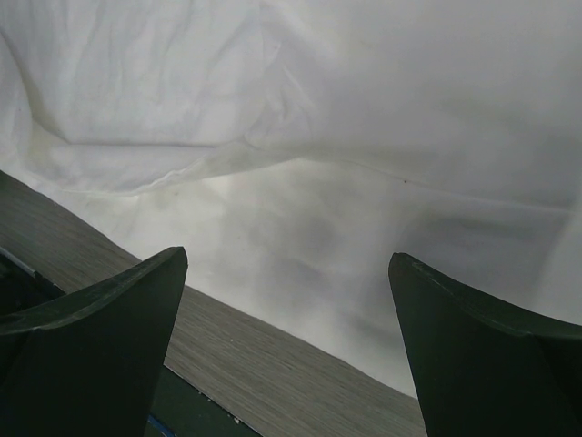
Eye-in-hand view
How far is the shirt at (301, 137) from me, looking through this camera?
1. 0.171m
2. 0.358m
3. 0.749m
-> 1
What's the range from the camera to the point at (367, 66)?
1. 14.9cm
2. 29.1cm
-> 1
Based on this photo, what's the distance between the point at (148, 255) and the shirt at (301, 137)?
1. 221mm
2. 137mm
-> 2
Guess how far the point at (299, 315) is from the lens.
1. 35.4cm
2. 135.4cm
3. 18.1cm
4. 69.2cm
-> 3
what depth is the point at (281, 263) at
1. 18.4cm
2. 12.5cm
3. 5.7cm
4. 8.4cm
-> 1
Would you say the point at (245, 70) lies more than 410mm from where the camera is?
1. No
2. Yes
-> 1
